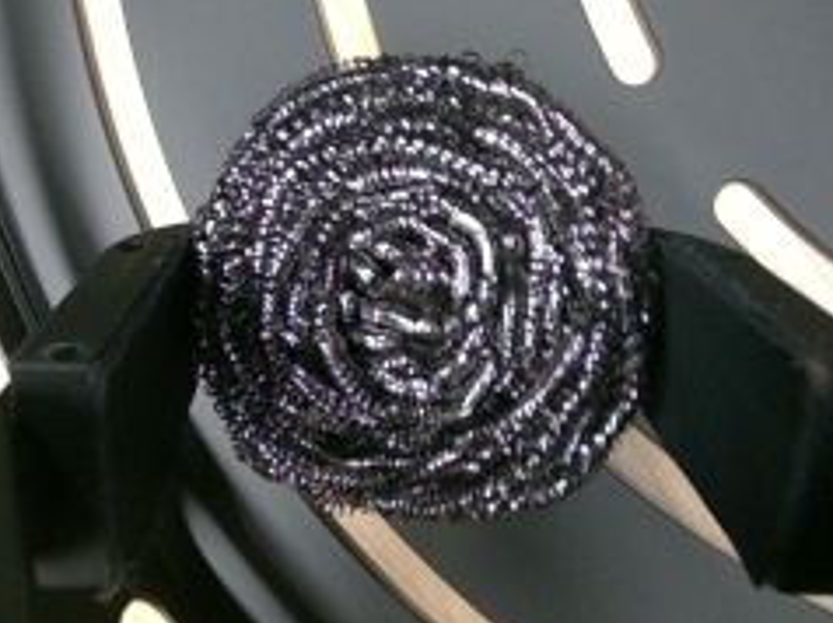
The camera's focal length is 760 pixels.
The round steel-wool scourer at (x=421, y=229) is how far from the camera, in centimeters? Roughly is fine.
Around 8cm.

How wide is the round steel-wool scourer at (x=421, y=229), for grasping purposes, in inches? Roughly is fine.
I'd say 2in.

